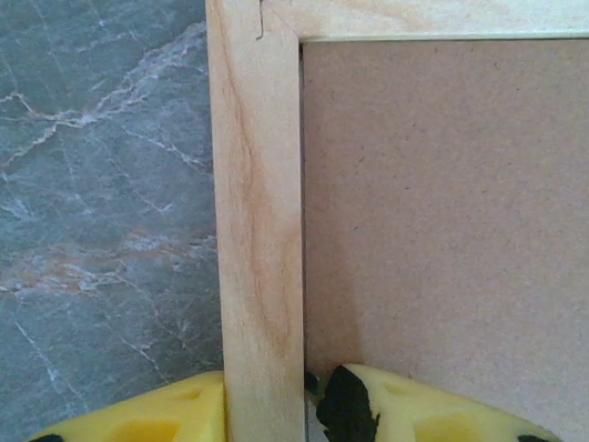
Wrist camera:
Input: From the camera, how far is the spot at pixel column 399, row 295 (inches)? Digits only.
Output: 3.5
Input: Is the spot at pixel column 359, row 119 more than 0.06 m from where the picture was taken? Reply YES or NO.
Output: YES.
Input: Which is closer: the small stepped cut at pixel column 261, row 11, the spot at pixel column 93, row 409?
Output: small stepped cut at pixel column 261, row 11
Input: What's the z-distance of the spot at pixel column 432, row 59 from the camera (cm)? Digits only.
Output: 8.2
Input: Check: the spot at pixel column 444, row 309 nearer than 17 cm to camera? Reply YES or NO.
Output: YES.
